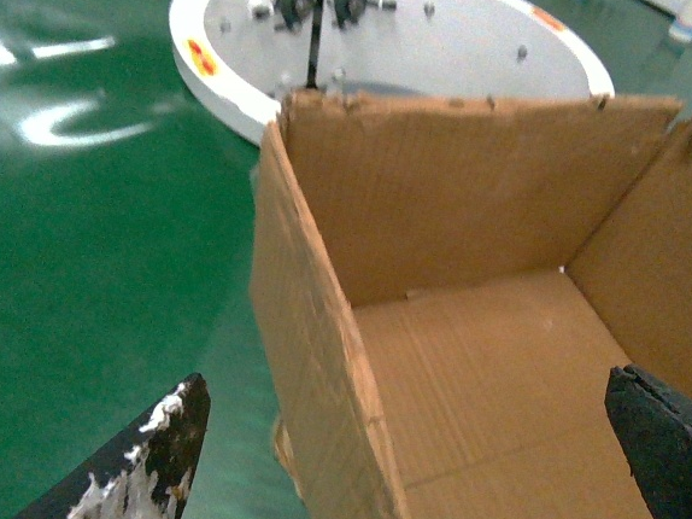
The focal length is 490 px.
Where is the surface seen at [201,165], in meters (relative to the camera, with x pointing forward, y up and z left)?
(0.509, 0.095, 0.146)

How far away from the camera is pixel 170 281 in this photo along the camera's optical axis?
0.410 meters

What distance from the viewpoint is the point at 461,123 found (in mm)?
291

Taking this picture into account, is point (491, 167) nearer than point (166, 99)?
Yes

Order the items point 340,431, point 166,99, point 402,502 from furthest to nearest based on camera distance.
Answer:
point 166,99 → point 340,431 → point 402,502

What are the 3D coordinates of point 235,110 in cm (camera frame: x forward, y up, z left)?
(52.8, 15.8, 11.6)

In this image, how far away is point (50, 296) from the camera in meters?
0.386

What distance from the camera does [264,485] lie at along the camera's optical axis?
31.4cm

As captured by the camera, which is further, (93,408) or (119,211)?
(119,211)

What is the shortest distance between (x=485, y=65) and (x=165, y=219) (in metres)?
0.684

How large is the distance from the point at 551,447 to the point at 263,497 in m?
0.212

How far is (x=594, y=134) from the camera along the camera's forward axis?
13.34 inches

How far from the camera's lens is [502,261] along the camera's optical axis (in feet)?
1.413

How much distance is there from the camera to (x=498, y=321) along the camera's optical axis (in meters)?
0.428

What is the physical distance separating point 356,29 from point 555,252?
632mm

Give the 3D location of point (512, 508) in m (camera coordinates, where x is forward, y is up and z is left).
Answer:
(0.318, -0.170, -0.113)

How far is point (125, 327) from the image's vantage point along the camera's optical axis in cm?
37.8

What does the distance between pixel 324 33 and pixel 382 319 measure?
0.647 m

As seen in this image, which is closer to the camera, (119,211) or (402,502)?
(402,502)

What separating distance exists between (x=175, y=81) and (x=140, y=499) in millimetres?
608

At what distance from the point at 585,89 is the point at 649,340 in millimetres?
458

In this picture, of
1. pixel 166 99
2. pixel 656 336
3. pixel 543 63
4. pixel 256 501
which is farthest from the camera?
pixel 543 63

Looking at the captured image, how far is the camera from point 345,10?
0.851 meters
